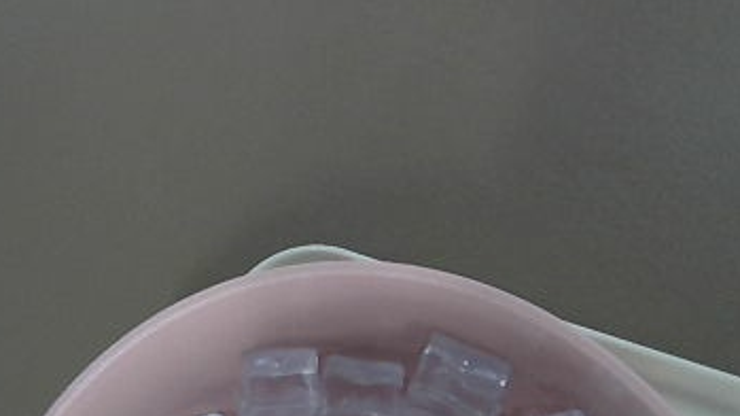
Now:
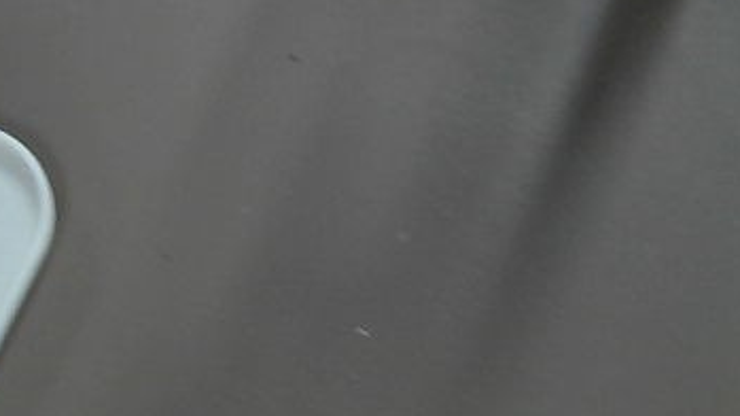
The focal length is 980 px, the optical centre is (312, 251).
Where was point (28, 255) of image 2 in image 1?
out of view
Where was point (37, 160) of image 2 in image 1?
out of view
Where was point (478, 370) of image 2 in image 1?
out of view
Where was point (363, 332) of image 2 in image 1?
out of view
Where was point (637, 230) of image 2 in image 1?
out of view
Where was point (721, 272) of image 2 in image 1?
out of view
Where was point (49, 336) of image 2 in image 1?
out of view
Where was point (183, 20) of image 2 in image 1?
out of view
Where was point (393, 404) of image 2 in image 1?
out of view
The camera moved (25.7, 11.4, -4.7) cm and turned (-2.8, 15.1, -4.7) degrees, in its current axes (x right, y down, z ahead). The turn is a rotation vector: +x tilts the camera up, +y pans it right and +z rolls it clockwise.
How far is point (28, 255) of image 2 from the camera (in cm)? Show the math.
Same point in image 1: out of view, so can't triangulate
Estimated depth: about 34.6 cm
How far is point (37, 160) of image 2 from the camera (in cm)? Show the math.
Same point in image 1: out of view, so can't triangulate
Estimated depth: about 35.7 cm
